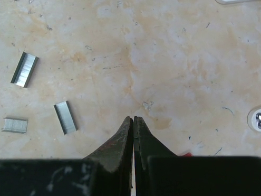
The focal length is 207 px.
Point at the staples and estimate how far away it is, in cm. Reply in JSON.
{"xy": [65, 118], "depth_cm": 21.0}
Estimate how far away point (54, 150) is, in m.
0.21
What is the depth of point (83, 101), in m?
0.21
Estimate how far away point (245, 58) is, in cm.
25.0
